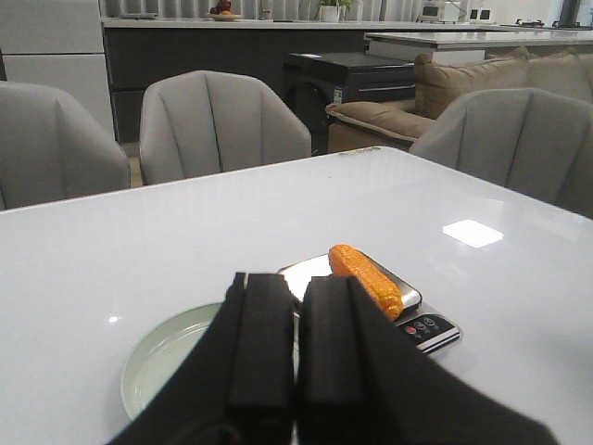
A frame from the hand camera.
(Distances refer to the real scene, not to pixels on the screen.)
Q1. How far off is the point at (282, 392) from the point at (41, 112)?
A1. I get 1134 mm.

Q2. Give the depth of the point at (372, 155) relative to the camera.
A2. Close to 1144 mm.

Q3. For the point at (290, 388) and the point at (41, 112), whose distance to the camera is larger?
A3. The point at (41, 112) is more distant.

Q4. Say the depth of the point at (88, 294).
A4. The camera is 577 mm from the point at (88, 294).

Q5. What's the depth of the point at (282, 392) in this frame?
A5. About 76 mm from the camera.

